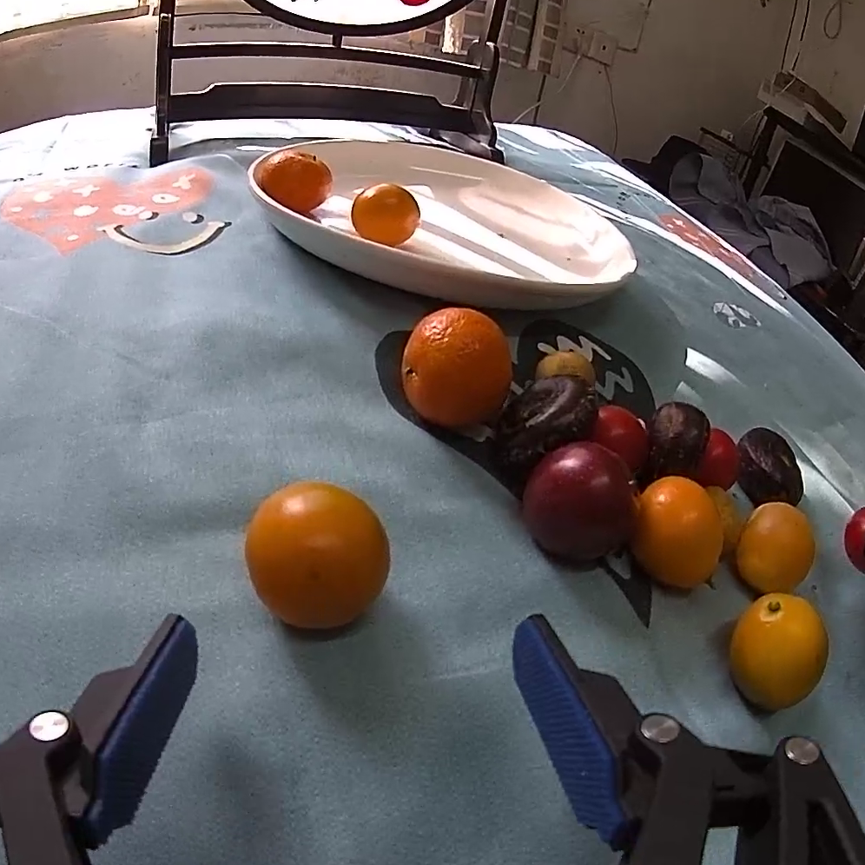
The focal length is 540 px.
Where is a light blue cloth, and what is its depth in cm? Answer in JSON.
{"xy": [6, 416], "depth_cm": 17.4}
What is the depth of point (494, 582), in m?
0.161
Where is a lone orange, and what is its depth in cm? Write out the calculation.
Position in the image: (316, 555)
Opposite edges: (316, 481), (316, 630)
Span in pixels = 630 - 481 = 149 px
Actual span ≈ 3.8 cm
Distance = focal length × actual span / span in pixels = 540 × 3.8 / 149 = 13.8 cm
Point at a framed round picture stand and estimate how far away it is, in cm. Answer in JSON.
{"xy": [328, 27], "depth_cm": 38.7}
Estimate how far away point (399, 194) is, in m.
0.268
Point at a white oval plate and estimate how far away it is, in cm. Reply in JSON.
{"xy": [493, 242], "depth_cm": 32.3}
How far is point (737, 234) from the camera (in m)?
0.861
